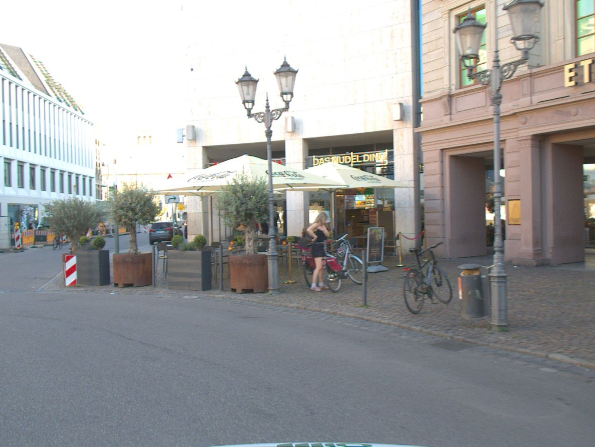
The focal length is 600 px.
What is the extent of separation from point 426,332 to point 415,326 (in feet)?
1.43

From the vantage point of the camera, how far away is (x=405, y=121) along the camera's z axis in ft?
67.3

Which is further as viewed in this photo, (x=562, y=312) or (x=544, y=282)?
(x=544, y=282)

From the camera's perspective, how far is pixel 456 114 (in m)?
18.3

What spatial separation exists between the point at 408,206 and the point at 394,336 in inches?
503

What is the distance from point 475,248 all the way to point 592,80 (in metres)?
6.56

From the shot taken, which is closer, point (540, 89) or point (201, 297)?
point (201, 297)

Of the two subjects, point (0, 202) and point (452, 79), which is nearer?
point (452, 79)

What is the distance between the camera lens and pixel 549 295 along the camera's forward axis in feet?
34.6

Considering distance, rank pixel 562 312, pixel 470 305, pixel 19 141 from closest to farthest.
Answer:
pixel 470 305 < pixel 562 312 < pixel 19 141

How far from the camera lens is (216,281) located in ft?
48.1

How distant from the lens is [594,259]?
16711mm

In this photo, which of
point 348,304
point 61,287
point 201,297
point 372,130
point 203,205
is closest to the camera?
point 348,304

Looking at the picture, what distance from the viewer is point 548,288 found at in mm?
11663

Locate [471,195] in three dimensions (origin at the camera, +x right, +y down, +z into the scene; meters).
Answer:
(5.62, -0.86, 19.41)

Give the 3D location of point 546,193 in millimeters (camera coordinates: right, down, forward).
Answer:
(6682, -772, 16180)

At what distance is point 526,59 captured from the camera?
809 centimetres

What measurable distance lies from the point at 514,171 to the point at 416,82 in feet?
17.7

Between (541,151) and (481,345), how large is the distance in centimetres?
1007

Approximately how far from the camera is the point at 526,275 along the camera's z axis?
1373cm

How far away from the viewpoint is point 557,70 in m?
15.3

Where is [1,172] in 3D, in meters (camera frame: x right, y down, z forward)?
(-23.69, -3.86, 47.80)

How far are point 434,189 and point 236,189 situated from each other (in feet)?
28.6
